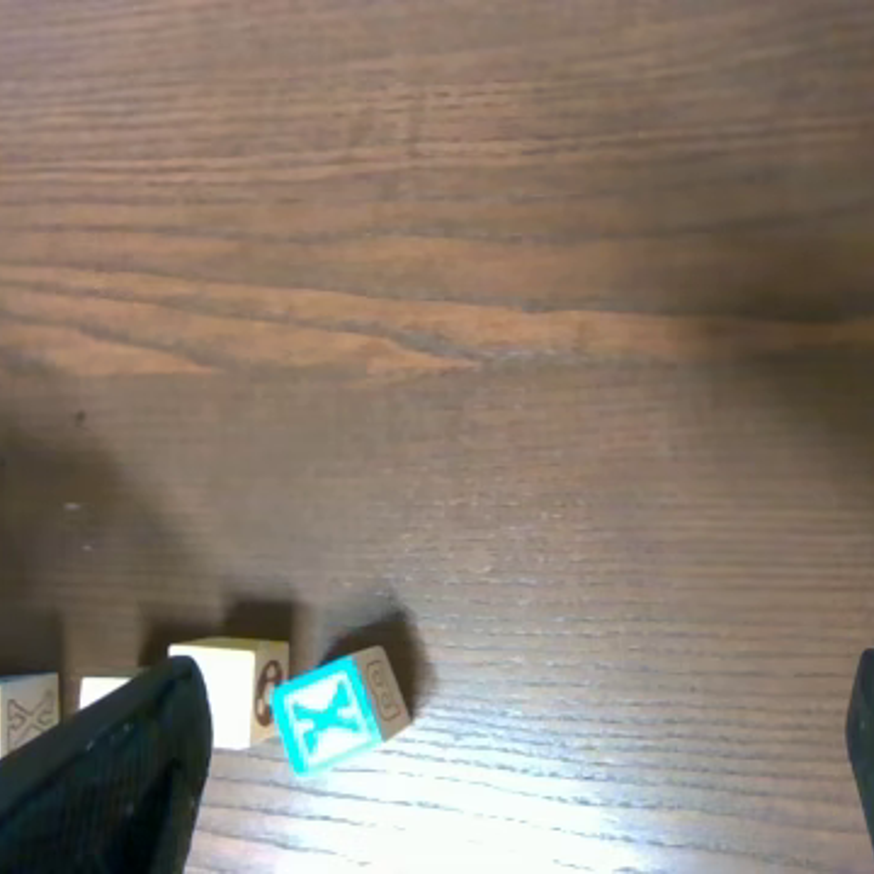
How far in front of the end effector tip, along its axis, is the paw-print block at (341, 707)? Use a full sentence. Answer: In the gripper's forward direction, the gap from the tips to the paw-print block at (341, 707) measures 0.112 m.
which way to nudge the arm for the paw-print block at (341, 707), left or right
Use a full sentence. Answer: In this image, the paw-print block at (341, 707) sits on the gripper's left.
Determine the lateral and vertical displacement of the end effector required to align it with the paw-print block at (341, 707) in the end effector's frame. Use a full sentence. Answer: In the gripper frame, pointing the fingers straight at the paw-print block at (341, 707) calls for a shift of 0.054 m left and 0.105 m down.
